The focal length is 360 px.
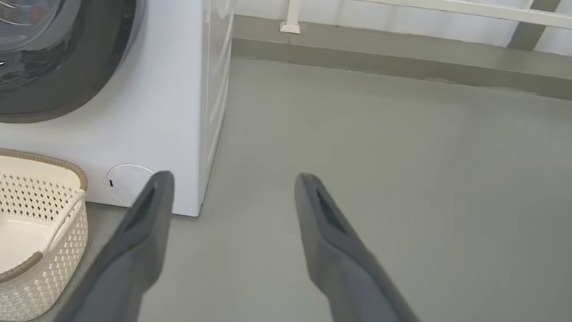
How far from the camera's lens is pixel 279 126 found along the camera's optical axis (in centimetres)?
89.5

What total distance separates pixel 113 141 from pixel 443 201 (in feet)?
2.083

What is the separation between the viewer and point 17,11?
1.242 feet

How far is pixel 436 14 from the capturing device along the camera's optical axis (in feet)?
4.325

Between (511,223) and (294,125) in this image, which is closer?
(511,223)

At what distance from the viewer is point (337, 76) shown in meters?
1.166

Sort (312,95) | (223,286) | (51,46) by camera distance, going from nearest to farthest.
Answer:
1. (51,46)
2. (223,286)
3. (312,95)

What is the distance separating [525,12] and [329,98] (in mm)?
721

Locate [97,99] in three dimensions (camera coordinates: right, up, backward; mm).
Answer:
(-256, 83, -448)

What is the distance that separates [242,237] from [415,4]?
3.164ft

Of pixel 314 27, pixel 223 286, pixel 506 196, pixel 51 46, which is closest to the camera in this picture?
pixel 51 46

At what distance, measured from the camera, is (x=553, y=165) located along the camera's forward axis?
3.097 ft

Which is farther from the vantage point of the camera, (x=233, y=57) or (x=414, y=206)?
(x=233, y=57)

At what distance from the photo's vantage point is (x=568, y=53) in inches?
53.87

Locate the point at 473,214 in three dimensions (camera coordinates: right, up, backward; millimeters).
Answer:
(356, -99, -762)

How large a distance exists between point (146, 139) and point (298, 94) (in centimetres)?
61.5

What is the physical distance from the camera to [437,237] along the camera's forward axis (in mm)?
695

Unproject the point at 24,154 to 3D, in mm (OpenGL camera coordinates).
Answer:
(-403, 6, -493)

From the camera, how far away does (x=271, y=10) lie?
1209 millimetres

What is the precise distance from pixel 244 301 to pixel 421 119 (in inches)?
28.67

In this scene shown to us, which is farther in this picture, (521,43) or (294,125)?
(521,43)

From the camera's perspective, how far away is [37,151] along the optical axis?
505 mm

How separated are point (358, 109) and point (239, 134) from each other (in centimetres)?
36.7
